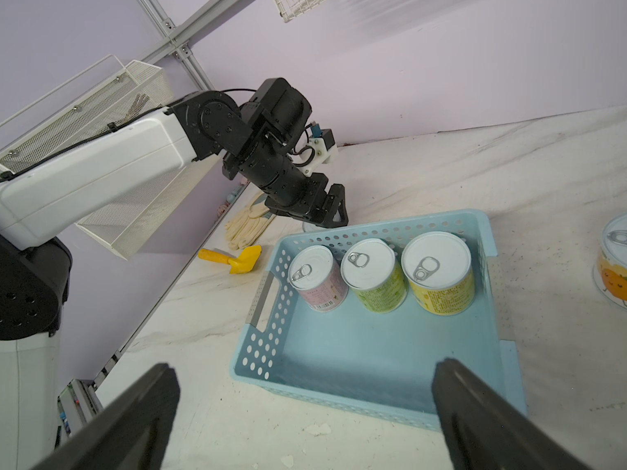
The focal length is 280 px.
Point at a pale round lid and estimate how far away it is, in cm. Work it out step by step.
Location: (437, 255)
Endpoints: (436, 232), (436, 288)
Apparent size = 288 - 232 = 56 px
Physical size ~ 6.9 cm
Depth = focal length * physical size / apparent size = 280 * 6.9 / 56 = 34.5 cm
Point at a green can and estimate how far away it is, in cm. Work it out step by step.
Location: (371, 272)
Endpoints: (354, 292), (396, 260)
Apparent size = sqrt((396 - 354)**2 + (292 - 260)**2) = 53 px
Physical size ~ 6.6 cm
Depth = focal length * physical size / apparent size = 280 * 6.6 / 53 = 34.9 cm
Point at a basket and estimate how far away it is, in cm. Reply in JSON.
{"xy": [352, 359], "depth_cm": 36.1}
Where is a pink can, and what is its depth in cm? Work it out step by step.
Location: (316, 280)
Endpoints: (298, 253), (341, 302)
Apparent size = sqrt((341 - 298)**2 + (302 - 253)**2) = 65 px
Physical size ~ 9.5 cm
Depth = focal length * physical size / apparent size = 280 * 9.5 / 65 = 40.9 cm
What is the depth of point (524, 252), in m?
0.344
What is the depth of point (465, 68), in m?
0.465
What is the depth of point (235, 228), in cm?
70.0
